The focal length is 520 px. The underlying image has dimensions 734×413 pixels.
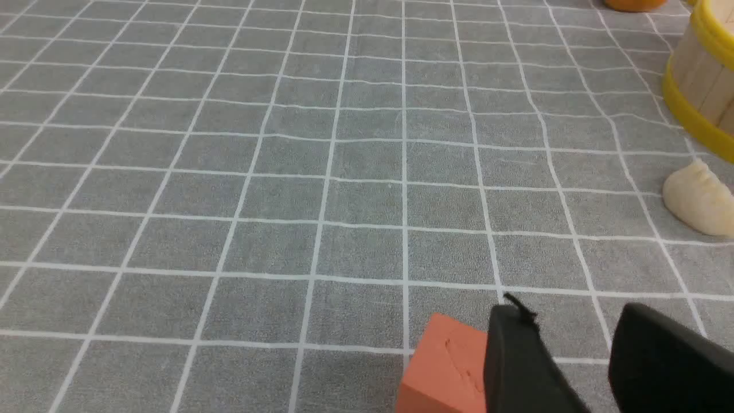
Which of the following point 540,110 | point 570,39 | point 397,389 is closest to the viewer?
point 397,389

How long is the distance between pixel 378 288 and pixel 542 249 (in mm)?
96

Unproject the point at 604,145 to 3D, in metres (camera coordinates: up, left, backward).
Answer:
(0.046, -0.161, -0.359)

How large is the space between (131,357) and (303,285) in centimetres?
8.1

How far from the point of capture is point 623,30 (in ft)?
1.65

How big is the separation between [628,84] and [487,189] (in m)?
0.19

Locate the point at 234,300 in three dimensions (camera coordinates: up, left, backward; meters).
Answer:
(-0.042, 0.066, -0.249)

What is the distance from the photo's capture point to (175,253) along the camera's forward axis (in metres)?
0.27

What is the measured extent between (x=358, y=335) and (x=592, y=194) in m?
0.18

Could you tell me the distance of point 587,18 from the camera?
51.5 centimetres

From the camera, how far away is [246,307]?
0.808ft

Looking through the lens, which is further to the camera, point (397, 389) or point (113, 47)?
point (113, 47)

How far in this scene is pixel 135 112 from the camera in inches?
13.89

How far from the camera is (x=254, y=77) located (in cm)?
39.3

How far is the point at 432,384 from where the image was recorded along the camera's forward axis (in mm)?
190

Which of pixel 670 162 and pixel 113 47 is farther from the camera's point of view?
pixel 113 47

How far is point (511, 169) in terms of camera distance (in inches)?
13.24

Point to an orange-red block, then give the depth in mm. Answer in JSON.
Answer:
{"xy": [444, 373], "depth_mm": 193}
